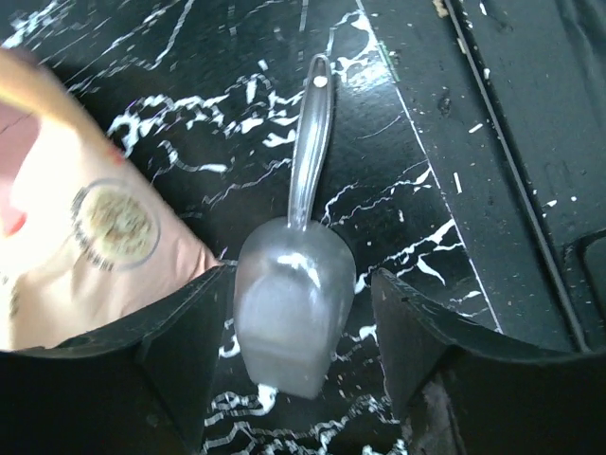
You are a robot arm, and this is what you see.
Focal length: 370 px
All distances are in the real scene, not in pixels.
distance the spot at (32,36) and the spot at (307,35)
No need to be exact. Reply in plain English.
The straight-line distance between the spot at (32,36) and the spot at (307,35) is 19cm.

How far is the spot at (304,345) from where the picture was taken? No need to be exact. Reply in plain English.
The estimated depth of the spot at (304,345) from the camera is 23cm.

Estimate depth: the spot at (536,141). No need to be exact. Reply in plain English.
The z-distance from the camera to the spot at (536,141) is 20cm.

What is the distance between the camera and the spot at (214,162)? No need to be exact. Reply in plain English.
The range from the camera to the spot at (214,162) is 25cm.

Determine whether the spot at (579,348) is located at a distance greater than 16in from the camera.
No.

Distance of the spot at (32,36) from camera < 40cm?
Yes.

